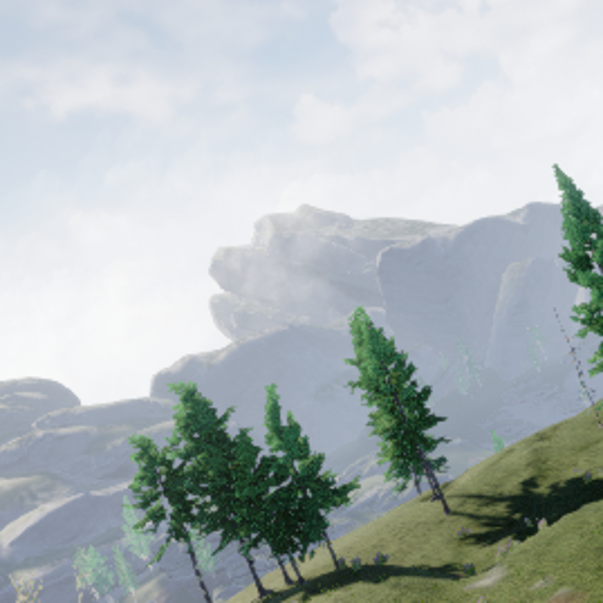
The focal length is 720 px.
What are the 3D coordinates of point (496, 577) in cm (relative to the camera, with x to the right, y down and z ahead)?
(819, 1110, 3012)

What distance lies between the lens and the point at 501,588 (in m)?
28.9

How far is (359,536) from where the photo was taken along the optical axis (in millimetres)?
50800

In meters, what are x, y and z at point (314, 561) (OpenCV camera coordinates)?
(1.52, 17.10, 52.04)

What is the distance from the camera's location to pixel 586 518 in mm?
31524

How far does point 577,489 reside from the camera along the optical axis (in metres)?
39.8

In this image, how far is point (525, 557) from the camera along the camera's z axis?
100 ft

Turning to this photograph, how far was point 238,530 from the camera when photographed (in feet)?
140

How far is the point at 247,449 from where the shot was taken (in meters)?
43.2

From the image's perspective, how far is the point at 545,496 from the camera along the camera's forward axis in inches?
1633

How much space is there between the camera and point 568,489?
40.5 meters

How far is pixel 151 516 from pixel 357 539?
43.0ft

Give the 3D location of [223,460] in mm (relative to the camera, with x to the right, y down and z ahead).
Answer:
(-4137, 9149, 46595)

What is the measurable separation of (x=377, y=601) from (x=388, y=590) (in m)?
0.86
